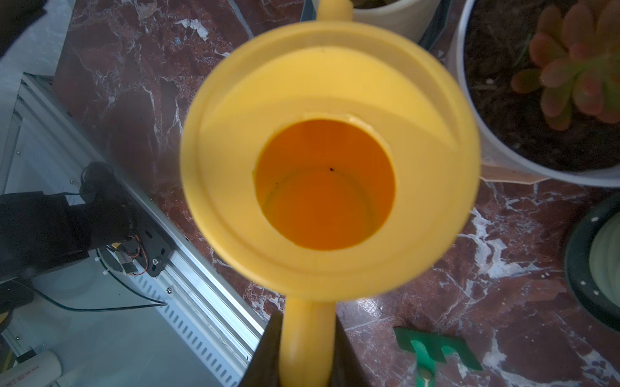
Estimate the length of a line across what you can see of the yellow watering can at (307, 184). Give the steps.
Physical size ≈ 8.7 cm
Edges: (234, 267), (426, 51)
Size in pixels = √((426 − 234)² + (267 − 51)²) = 289 px
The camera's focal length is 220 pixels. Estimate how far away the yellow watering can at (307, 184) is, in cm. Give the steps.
Depth = focal length × physical size / size in pixels = 220 × 8.7 / 289 = 6.6 cm
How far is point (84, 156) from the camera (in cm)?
37.2
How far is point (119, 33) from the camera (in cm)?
32.0
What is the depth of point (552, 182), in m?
0.198
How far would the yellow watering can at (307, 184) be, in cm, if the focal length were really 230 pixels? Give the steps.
Depth = focal length × physical size / size in pixels = 230 × 8.7 / 289 = 6.9 cm
